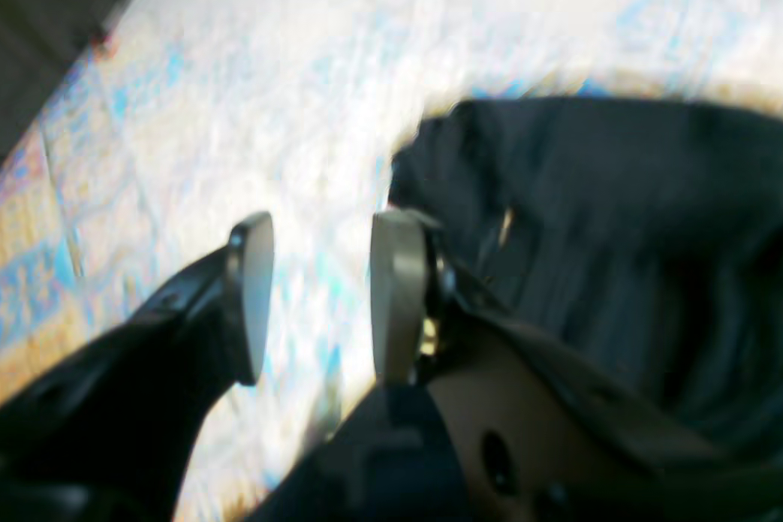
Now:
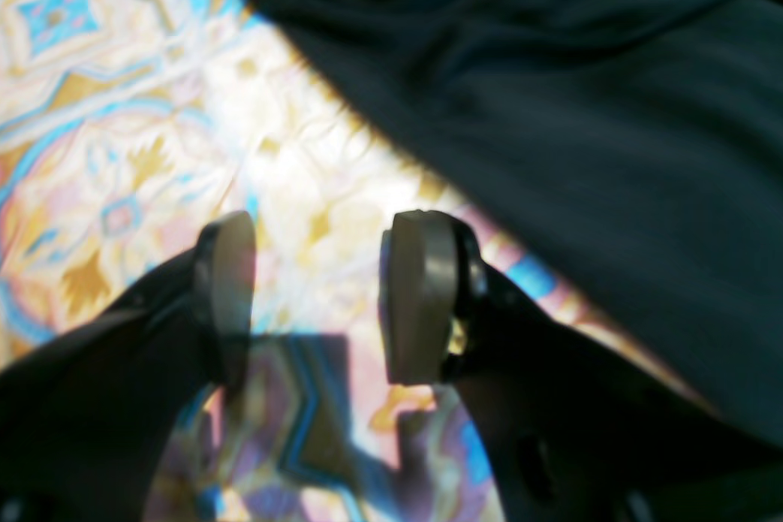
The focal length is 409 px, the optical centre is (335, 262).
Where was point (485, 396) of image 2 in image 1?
on the gripper
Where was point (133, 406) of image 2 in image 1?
on the gripper
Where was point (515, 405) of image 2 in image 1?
on the gripper
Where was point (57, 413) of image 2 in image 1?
on the gripper
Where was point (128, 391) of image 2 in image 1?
on the gripper
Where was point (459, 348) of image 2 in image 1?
on the gripper
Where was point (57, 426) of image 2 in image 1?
on the gripper
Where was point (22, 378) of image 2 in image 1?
on the gripper
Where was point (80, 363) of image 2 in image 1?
on the gripper
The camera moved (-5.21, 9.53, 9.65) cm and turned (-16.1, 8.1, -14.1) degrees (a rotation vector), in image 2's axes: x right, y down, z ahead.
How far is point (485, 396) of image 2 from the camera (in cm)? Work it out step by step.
Same point in image 1: it moves with the camera, so can't triangulate
Estimated depth ≈ 8.0 cm
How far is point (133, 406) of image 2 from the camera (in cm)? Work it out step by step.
Same point in image 1: it moves with the camera, so can't triangulate
Estimated depth ≈ 6.8 cm
